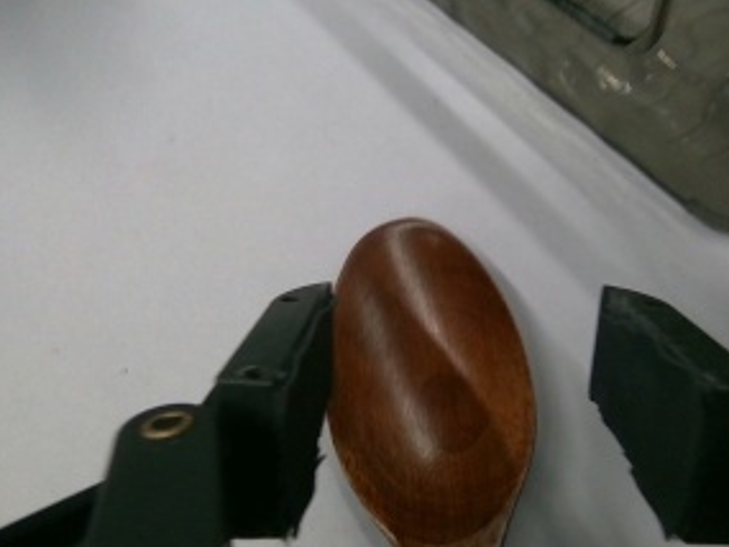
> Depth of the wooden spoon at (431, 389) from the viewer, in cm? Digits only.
10.1
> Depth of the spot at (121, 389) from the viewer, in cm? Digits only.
13.8
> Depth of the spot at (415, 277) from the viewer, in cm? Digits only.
10.6
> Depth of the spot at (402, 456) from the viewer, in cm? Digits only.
9.8
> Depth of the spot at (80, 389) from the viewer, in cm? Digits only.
14.1
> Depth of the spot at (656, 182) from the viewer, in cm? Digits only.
12.5
